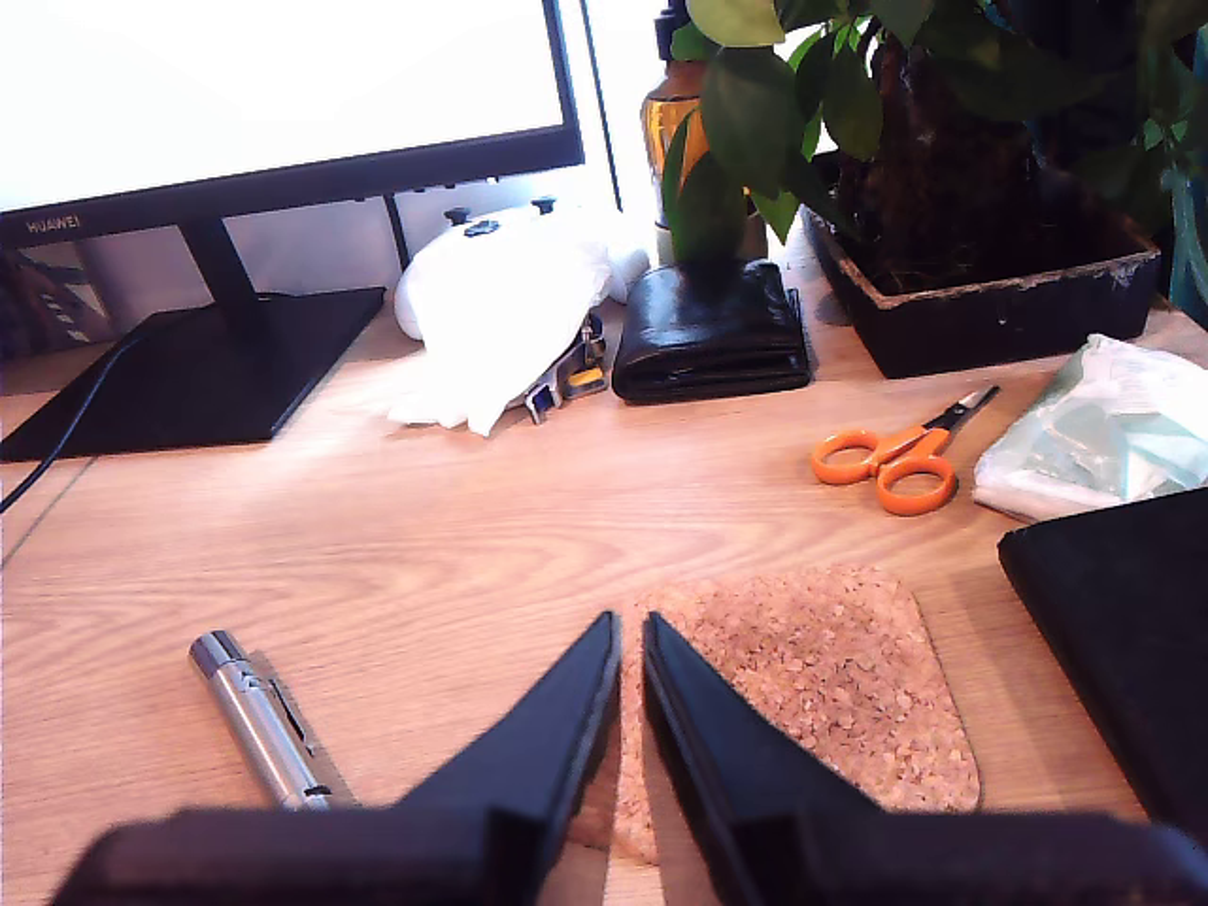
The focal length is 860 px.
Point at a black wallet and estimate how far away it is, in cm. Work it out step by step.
Pixel: (714, 331)
Endpoints: (621, 338), (800, 324)
Size in the image = sqrt((800 - 621)^2 + (338 - 324)^2) = 180 px
Real size ≈ 9.1 cm
Depth = focal length * real size / size in the image = 860 * 9.1 / 180 = 43.5 cm
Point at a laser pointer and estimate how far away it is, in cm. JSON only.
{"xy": [265, 721], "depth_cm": 27.3}
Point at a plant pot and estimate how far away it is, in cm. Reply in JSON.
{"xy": [988, 291], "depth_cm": 38.9}
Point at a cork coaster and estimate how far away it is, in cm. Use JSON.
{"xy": [812, 689], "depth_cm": 26.6}
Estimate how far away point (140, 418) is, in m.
0.49
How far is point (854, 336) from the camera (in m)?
0.46
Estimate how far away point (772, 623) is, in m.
0.29
